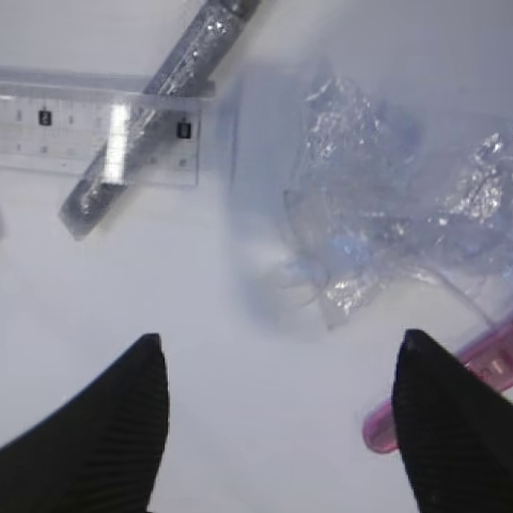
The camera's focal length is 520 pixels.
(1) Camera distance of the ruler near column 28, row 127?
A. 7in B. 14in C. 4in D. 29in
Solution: A
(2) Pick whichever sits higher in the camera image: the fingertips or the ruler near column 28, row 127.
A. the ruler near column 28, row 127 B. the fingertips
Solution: A
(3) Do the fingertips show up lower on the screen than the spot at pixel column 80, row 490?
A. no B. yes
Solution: A
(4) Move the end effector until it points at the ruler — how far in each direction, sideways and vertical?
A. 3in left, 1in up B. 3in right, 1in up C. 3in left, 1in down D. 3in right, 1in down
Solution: A
